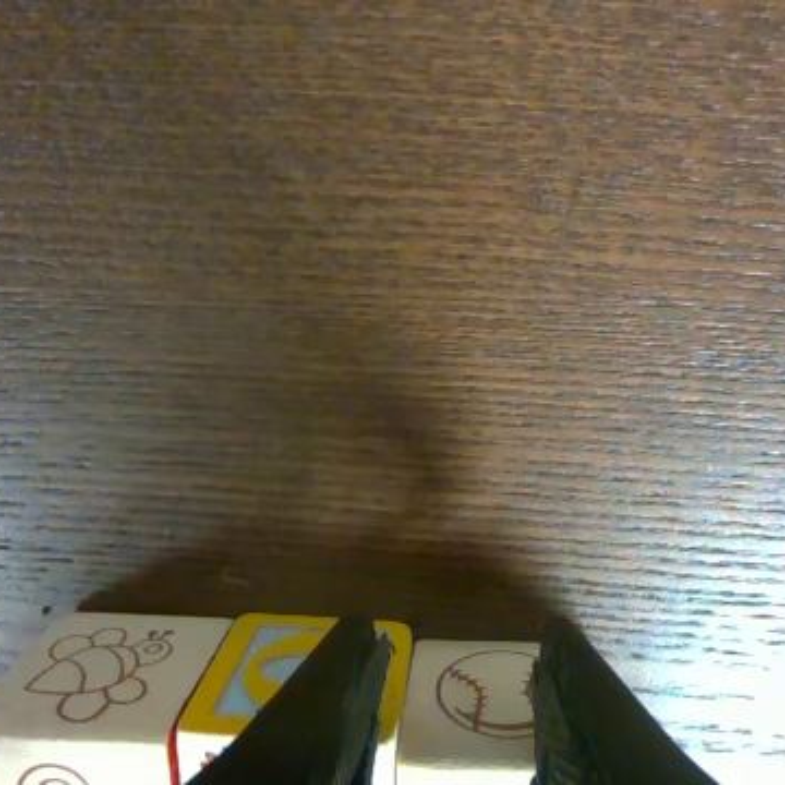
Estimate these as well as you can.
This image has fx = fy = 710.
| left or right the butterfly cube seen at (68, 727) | left |
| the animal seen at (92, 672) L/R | left |
